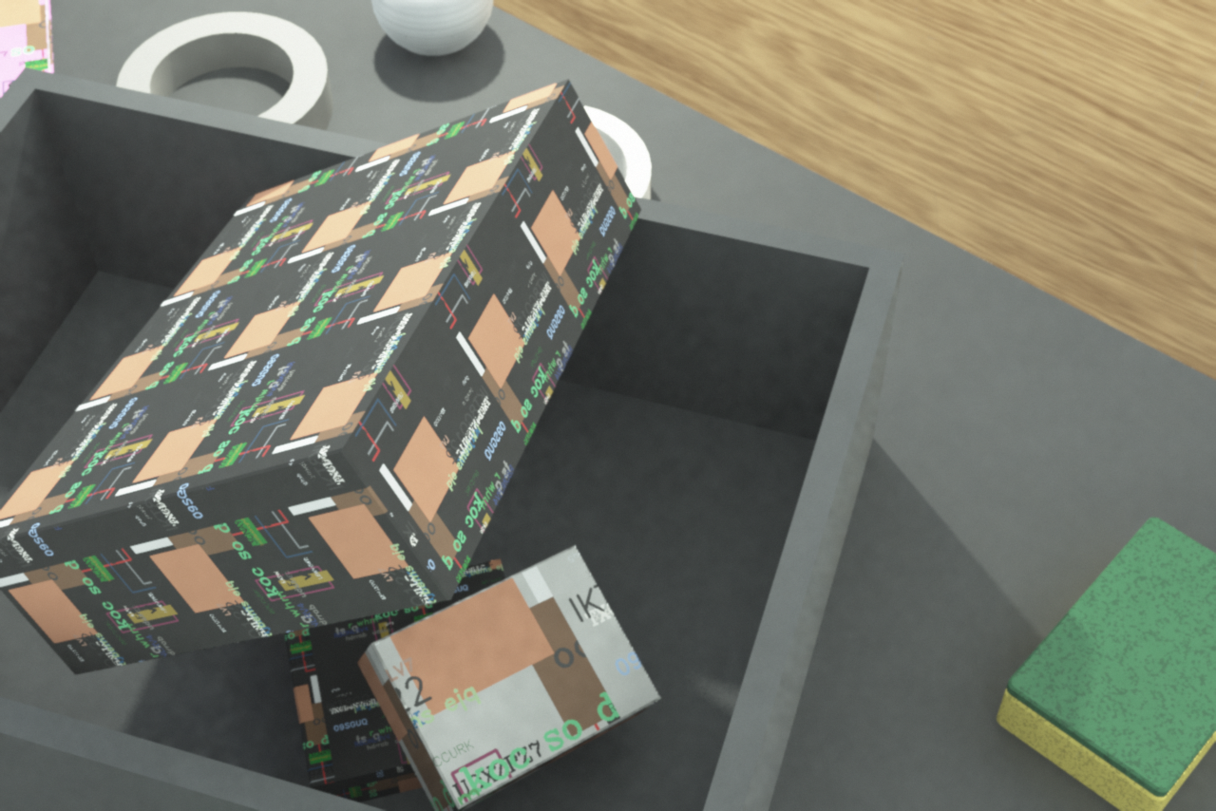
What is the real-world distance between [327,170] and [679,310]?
161 millimetres

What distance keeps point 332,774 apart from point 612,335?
233 mm

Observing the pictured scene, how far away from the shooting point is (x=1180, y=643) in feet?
2.252

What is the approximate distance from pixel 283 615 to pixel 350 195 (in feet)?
0.654

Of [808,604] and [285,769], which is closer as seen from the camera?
[808,604]

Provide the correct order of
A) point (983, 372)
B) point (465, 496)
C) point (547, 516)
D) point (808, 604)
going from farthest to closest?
1. point (983, 372)
2. point (547, 516)
3. point (808, 604)
4. point (465, 496)

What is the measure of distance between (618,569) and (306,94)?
0.329 m

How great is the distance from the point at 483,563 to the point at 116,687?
0.158 m

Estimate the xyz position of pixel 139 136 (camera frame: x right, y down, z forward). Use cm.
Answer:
(-20.9, -12.0, 77.3)

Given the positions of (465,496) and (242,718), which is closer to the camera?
(465,496)

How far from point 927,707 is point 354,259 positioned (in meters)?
0.292

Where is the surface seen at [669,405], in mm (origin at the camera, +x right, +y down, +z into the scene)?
(28, 0, 802)

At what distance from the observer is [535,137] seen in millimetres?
645

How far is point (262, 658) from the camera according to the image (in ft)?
2.361

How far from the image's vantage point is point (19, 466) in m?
0.785

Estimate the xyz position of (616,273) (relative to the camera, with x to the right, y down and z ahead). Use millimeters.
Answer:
(3, -57, 744)

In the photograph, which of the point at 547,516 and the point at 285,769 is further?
the point at 547,516

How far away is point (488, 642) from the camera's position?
0.649m

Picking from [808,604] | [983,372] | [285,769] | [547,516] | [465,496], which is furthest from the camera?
[983,372]

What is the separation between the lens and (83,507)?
56.9 cm

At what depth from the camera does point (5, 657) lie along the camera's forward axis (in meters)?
0.721

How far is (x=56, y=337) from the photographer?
83.4 centimetres

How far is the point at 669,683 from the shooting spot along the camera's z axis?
710mm
